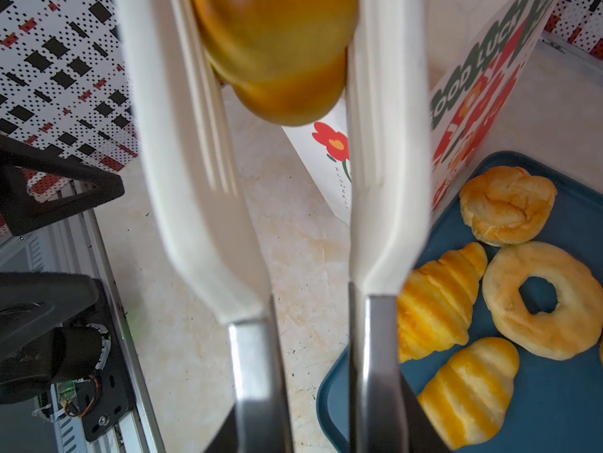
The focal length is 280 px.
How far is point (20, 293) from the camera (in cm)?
11.8
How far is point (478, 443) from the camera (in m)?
0.254
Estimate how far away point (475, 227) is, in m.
0.319
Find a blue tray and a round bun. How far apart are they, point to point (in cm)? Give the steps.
Blue tray: at (567, 420), depth ≈ 26.5 cm
Round bun: at (508, 205), depth ≈ 29.8 cm
Gap in the image plane ≈ 19.3 cm
Depth gap = 29.8 - 26.5 = 3.3 cm
Distance = √(gap in the image plane² + depth gap²) = √(19.3² + 3.3²) = 19.6 cm
